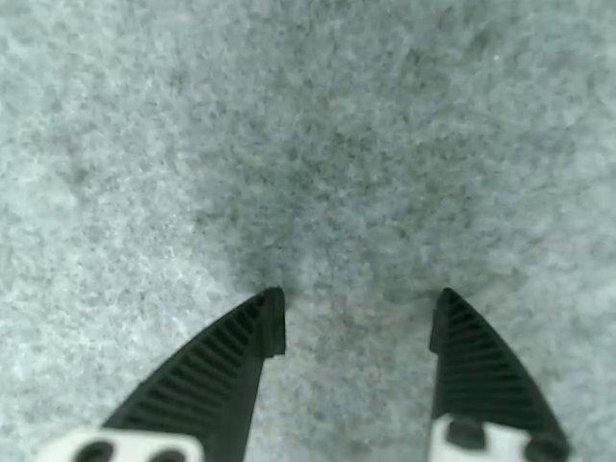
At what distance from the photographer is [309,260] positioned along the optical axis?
11.9cm

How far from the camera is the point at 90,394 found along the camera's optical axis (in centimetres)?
13.5

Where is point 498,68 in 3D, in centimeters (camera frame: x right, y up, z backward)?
(4.5, 3.8, -10.2)

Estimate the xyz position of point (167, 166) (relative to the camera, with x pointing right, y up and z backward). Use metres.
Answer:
(-0.035, 0.017, -0.110)

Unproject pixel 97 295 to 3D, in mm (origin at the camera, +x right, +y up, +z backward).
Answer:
(-58, -17, -123)

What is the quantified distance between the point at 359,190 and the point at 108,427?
0.247 feet

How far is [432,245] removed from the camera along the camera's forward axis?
11.8 centimetres

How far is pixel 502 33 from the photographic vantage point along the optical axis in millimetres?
99

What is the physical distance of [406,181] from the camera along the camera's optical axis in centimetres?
11.2

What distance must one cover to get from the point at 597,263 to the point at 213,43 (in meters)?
0.115

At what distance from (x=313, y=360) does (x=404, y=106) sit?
0.251ft

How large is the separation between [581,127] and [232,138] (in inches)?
3.38

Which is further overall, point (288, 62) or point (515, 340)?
point (515, 340)

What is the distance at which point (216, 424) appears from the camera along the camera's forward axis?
0.079 m

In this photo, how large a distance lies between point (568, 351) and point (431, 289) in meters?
0.048

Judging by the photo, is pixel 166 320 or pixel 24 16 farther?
pixel 166 320

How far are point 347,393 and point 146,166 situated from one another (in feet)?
0.291

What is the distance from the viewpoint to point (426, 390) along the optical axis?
0.135m

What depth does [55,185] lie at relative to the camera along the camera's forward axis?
0.366 ft

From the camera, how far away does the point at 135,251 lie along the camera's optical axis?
118 mm

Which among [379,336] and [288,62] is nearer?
[288,62]
